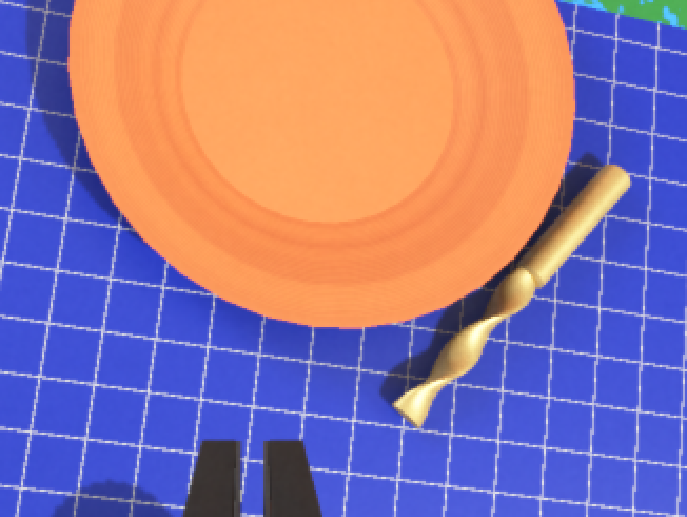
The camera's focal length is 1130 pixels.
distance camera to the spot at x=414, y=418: 324mm
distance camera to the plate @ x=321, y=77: 339mm
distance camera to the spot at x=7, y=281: 307mm
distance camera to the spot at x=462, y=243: 330mm
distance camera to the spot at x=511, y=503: 335mm
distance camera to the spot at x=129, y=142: 309mm
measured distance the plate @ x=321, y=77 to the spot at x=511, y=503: 139mm
